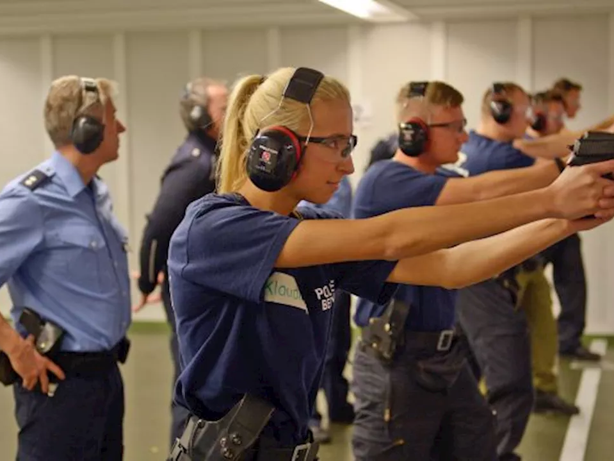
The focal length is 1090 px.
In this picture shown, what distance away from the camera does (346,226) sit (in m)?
2.34

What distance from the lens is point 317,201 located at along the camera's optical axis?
2.57 m

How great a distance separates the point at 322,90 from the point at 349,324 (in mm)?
4227

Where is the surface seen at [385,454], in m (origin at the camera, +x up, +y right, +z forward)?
(-0.77, 0.27, 3.73)

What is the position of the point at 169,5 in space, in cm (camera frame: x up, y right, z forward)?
(153, -93, 746)

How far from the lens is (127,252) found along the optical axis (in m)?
4.29

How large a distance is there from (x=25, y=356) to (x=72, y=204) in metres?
0.56

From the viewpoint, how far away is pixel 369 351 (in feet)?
12.8

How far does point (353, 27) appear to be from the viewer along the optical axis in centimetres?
929

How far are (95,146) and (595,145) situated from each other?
2036mm

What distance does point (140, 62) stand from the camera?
9754 millimetres

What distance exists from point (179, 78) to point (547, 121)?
3455 millimetres

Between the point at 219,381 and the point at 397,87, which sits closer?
the point at 219,381

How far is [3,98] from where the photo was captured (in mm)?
10153

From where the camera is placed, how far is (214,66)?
31.6ft

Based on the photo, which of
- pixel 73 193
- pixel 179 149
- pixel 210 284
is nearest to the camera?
pixel 210 284

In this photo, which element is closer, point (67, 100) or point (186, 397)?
point (186, 397)

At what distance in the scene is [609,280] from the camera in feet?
29.3

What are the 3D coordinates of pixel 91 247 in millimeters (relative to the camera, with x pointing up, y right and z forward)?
(-59, -762, 3881)

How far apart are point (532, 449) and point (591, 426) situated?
2.14 ft

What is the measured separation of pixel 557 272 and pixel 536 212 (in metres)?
5.98

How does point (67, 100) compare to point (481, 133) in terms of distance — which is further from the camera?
point (481, 133)

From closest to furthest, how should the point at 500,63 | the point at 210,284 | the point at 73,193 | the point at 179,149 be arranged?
the point at 210,284
the point at 73,193
the point at 179,149
the point at 500,63
